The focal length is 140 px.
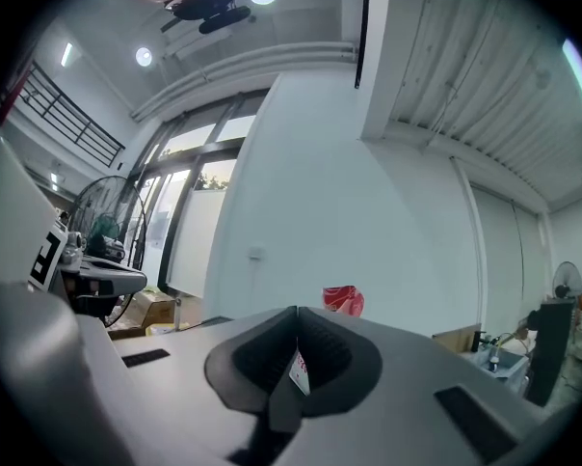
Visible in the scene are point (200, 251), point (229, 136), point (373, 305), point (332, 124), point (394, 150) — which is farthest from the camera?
point (229, 136)

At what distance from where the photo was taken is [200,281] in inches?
56.86

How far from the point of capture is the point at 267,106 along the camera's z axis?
165.2cm

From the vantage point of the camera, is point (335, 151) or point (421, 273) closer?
point (421, 273)

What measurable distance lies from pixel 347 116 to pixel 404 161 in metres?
0.86

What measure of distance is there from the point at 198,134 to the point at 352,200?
3.12m

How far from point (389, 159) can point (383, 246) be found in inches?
34.60

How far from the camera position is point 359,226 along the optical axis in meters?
1.01

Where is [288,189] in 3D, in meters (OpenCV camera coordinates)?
(-0.021, -0.357, 1.176)

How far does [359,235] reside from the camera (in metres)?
0.99

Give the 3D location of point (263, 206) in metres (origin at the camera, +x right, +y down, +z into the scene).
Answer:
(-0.222, -0.210, 1.161)

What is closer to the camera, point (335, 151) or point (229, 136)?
point (335, 151)

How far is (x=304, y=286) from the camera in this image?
94.7 centimetres

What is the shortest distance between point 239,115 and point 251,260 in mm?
2875

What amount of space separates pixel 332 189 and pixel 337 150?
0.47 meters

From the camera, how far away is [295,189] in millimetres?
1168

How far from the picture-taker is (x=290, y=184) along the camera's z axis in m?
1.19

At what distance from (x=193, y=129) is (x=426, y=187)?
4086mm

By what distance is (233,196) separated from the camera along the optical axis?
1237 mm

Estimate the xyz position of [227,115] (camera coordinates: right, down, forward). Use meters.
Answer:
(-1.278, -2.350, 2.347)

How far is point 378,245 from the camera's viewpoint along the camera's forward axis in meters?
0.95

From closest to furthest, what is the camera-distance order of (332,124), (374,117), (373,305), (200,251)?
(373,305)
(374,117)
(332,124)
(200,251)

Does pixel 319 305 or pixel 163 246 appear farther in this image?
pixel 163 246
